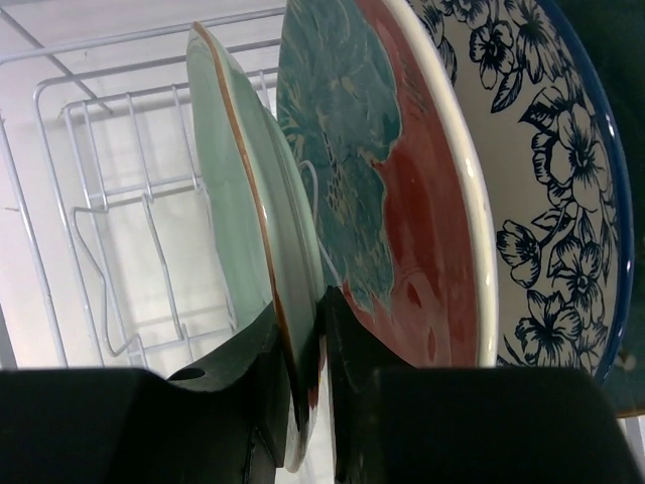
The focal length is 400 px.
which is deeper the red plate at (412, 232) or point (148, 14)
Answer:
point (148, 14)
